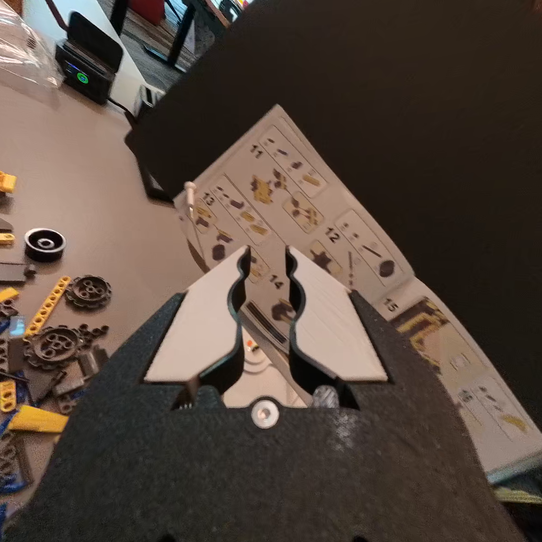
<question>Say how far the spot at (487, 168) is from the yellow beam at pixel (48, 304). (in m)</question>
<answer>about 0.398 m</answer>
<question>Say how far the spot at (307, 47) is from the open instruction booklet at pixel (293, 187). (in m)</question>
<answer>about 0.110 m</answer>
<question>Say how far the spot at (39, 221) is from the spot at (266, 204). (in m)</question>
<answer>about 0.268 m</answer>
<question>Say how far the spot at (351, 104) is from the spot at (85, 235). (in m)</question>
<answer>about 0.326 m</answer>
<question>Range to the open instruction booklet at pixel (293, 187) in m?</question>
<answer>about 0.192 m</answer>
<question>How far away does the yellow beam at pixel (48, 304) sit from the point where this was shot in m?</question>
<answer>about 0.223 m</answer>
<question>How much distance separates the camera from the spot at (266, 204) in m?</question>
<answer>about 0.196 m</answer>
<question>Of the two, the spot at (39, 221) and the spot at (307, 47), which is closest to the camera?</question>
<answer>the spot at (307, 47)</answer>
